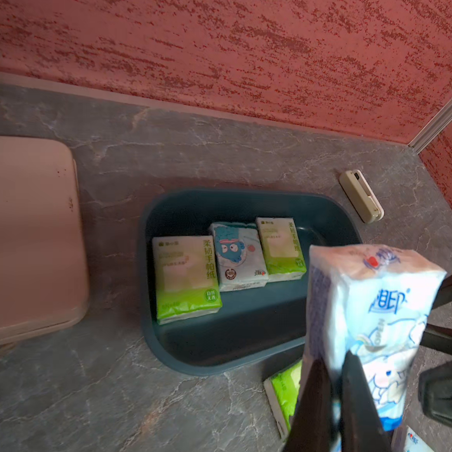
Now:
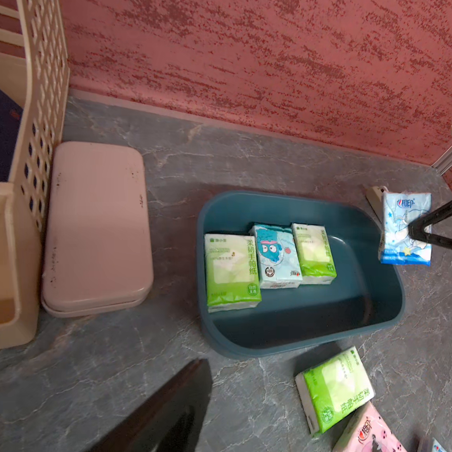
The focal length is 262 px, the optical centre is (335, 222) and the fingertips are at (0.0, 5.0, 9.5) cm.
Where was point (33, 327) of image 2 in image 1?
out of view
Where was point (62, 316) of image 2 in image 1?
out of view
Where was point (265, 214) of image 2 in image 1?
[224, 209]
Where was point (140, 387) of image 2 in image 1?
[82, 417]
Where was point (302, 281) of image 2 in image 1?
[268, 279]
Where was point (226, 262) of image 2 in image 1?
[179, 268]
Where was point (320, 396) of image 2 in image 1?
[290, 401]
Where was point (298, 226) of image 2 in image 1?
[263, 220]
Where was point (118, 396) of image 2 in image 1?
[54, 431]
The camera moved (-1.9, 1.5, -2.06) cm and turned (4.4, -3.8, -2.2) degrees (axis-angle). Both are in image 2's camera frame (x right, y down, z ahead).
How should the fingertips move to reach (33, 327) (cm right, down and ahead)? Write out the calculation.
Same point in image 1: out of view, so can't triangulate
Depth ≈ 18.9 cm
Right of the camera ≈ -21.9 cm
Down from the camera ≈ 7.2 cm
From the fingertips = (right, down, depth) − fingertips = (-21.9, 7.2, 18.9) − (0.0, 5.0, 9.5) = (-21.9, 2.2, 9.4) cm
Would closing now pinch that exact spot? no
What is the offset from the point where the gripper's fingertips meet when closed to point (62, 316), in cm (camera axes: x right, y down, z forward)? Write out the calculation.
Same point in image 1: out of view, so can't triangulate
Depth ≈ 20.6 cm
Right of the camera ≈ -21.5 cm
Down from the camera ≈ 7.0 cm
From the fingertips = (right, down, depth) − fingertips = (-21.5, 7.0, 20.6) − (0.0, 5.0, 9.5) = (-21.5, 2.0, 11.1) cm
Would closing now pinch that exact spot? no
